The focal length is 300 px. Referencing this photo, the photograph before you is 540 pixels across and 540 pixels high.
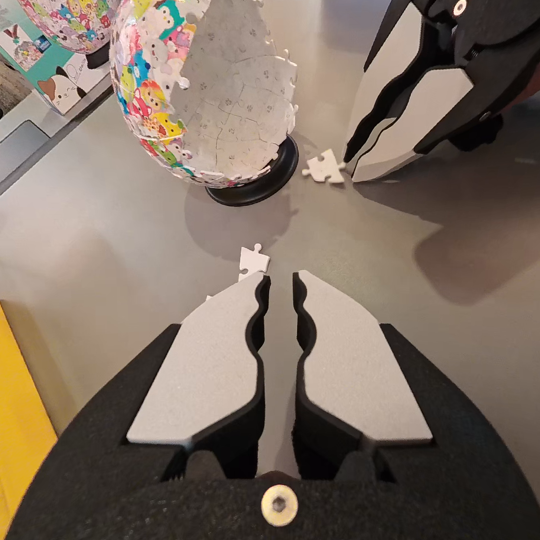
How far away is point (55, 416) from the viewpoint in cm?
22.4

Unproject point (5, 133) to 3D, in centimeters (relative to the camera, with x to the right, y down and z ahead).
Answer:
(-38.4, -19.5, 48.0)

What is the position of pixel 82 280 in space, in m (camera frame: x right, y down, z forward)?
(-0.171, 0.012, 0.285)

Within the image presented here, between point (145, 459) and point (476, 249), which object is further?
point (476, 249)

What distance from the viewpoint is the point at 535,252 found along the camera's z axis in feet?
0.568

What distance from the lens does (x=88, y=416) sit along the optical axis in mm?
66

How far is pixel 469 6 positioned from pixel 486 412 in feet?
0.653

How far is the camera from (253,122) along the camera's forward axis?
9.71 inches

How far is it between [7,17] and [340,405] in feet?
1.745

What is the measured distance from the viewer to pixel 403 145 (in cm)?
18.9

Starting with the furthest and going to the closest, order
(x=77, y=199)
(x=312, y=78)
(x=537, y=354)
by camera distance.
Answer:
(x=77, y=199) → (x=312, y=78) → (x=537, y=354)

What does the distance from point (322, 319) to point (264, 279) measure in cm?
3.3

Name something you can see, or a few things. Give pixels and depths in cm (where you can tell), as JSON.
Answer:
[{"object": "half-built puzzle ball", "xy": [205, 76], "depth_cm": 19.3}, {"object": "black ring stand", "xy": [260, 188]}, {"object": "puzzle box", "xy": [24, 18], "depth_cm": 38.5}]

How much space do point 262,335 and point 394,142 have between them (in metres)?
0.157

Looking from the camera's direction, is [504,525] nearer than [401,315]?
Yes

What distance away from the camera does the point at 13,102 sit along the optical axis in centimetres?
233.4

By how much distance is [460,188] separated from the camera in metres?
0.209

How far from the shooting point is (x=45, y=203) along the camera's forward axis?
362 mm
